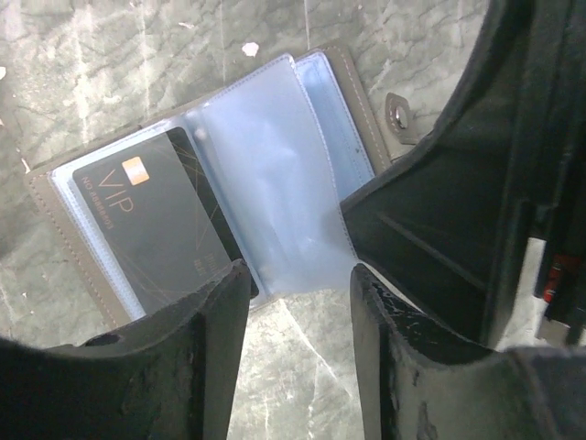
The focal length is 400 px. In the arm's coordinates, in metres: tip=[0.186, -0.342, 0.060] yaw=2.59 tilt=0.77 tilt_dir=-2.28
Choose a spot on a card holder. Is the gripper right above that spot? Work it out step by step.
Card holder: at (295, 174)
Spot straight below the gripper: (291, 248)
Error right in the image: about 0.002 m
Error up in the image: about 0.034 m
Image right, in the arm's axes = (cos(yaw), sin(yaw)) = (cos(2.59), sin(2.59)) = (-0.852, 0.524)
Image up, in the arm's axes = (-sin(yaw), cos(yaw)) = (-0.524, -0.852)
Move = error right * image right + error up * image up = 0.002 * (-0.852, 0.524) + 0.034 * (-0.524, -0.852) = (-0.020, -0.028) m
Goal = tip + move = (0.186, -0.342) + (-0.020, -0.028) = (0.166, -0.370) m
Length of the move = sqrt((-0.020)^2 + (-0.028)^2) = 0.034 m
Lined up (within 0.02 m)? 0.034 >= 0.02, so no
